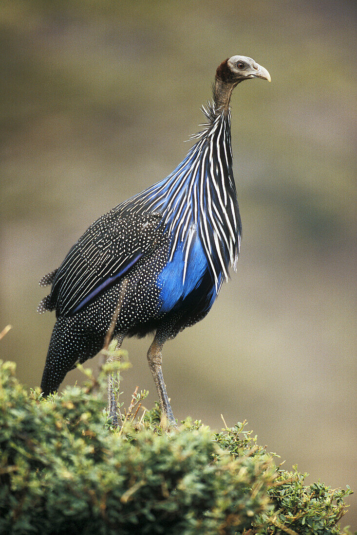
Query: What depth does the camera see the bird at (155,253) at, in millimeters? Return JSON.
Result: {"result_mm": 990}
